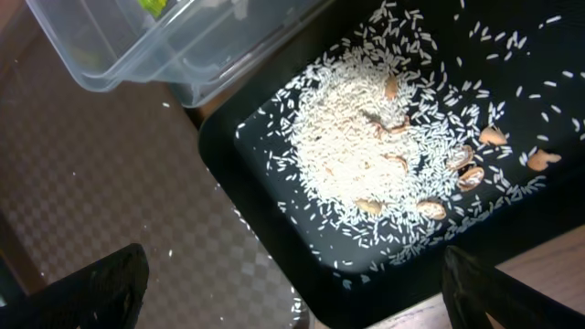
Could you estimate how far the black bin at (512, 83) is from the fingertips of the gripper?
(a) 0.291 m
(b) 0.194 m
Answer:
(b)
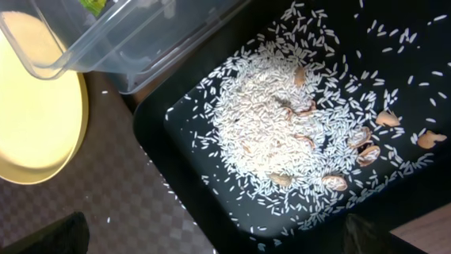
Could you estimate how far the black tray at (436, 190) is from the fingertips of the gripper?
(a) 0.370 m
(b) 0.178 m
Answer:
(b)
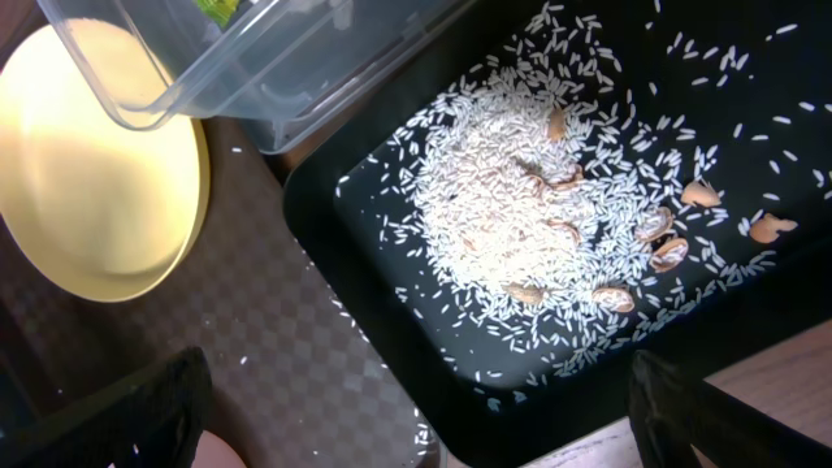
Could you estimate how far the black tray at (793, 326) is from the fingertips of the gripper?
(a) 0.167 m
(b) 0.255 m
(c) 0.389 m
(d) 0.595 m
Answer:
(a)
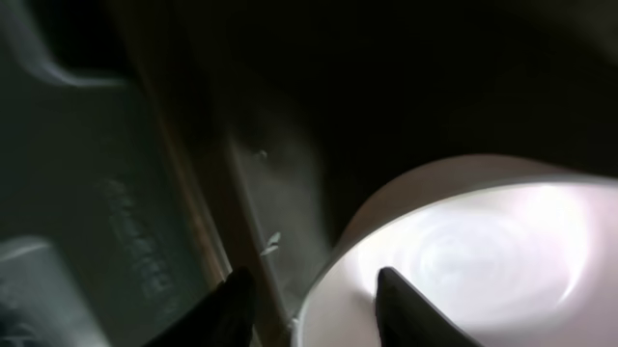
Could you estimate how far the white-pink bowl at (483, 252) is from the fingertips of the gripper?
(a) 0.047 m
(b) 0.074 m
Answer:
(b)
